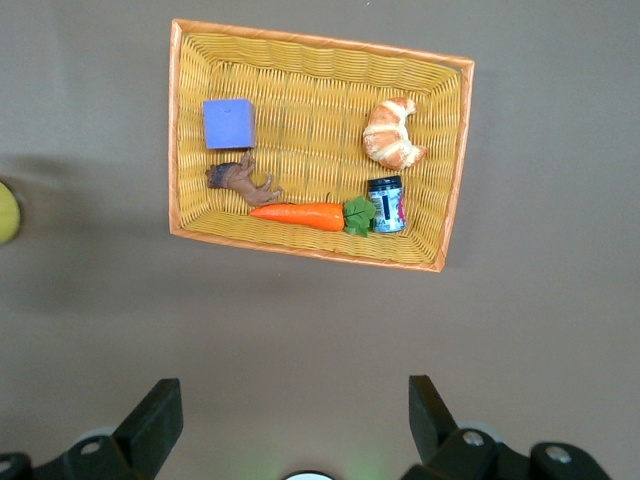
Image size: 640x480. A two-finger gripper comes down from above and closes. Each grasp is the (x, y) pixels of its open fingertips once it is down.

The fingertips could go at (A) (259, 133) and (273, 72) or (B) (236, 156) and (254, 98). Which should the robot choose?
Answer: B

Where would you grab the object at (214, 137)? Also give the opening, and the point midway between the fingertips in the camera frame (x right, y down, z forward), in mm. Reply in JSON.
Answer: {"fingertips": [[231, 96], [234, 156]], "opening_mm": 81, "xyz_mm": [-125, -161, 540]}

